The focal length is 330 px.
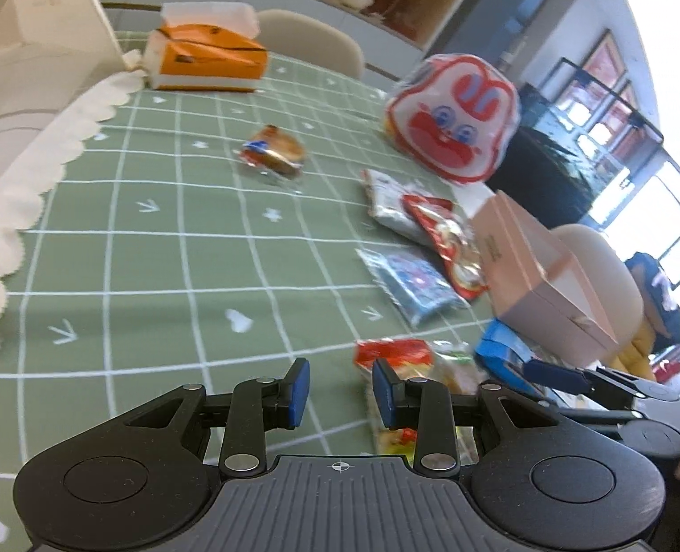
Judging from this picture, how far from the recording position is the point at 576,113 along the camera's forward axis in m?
2.260

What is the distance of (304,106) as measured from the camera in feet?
1.496

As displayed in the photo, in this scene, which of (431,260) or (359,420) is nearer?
(359,420)

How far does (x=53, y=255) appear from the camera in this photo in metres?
0.142

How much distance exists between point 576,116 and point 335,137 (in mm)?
3185

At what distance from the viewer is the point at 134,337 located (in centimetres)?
14.4

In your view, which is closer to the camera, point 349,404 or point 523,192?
point 349,404

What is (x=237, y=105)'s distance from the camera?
36.6 cm

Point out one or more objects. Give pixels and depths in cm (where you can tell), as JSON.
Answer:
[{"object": "round bag", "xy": [454, 121], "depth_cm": 46.2}, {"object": "open box", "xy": [538, 276], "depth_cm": 29.0}, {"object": "snack packet", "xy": [409, 360]}, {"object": "bench", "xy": [160, 258], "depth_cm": 18.2}, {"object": "tissue box", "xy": [204, 58], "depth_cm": 31.8}, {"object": "wrapped bun", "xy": [274, 153], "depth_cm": 28.4}]

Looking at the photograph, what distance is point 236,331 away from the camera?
177 mm

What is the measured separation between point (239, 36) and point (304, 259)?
34.7 cm

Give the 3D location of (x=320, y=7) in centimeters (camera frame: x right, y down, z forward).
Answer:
(-7.3, -104.6, 98.2)

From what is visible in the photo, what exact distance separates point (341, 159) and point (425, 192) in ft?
0.405

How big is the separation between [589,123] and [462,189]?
10.742 ft

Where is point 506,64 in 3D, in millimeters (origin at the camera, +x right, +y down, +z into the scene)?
(1252, -1604, 1903)

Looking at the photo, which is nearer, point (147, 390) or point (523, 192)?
point (147, 390)

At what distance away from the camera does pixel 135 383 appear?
0.130m

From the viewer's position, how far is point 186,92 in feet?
1.099
